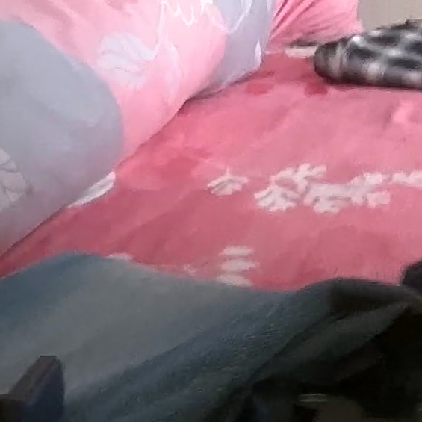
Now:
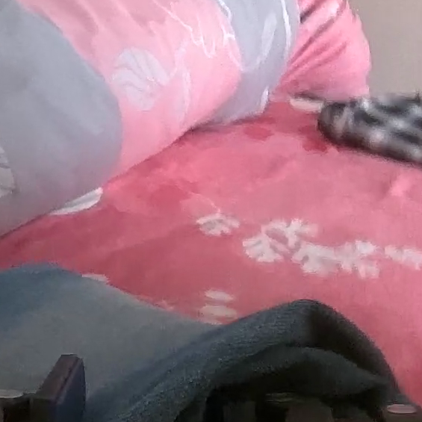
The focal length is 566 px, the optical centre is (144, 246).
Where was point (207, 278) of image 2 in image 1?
[224, 237]
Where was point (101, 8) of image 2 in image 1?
[75, 2]
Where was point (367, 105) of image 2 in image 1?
[358, 40]
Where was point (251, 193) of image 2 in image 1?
[257, 147]
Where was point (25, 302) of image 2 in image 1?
[49, 291]
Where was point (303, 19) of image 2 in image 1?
out of view
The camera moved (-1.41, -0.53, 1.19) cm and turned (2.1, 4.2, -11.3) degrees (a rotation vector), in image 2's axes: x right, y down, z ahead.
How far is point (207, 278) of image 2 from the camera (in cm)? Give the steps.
Match in image 1: (224, 237)
Lens distortion: small
Corrected for the turn = (224, 237) rotated by (-2.1, -4.2, 11.3) degrees = (181, 269)
Disparity in x = 181 - 207 = -26 px
Pixels from centre = 181 - 144 = 37 px
Depth = (focal length · move right - pixels from centre · move ahead) / disparity = (566 · (-1.41) - 37 · 1.19) / (-26) = (-798.06 - 44.03) / (-26) = -842.09 / (-26) = 32.4 cm
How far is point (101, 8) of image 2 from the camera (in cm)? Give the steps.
Match in image 1: (75, 2)
Lens distortion: too large to triangulate
Depth ≈ 39.0 cm
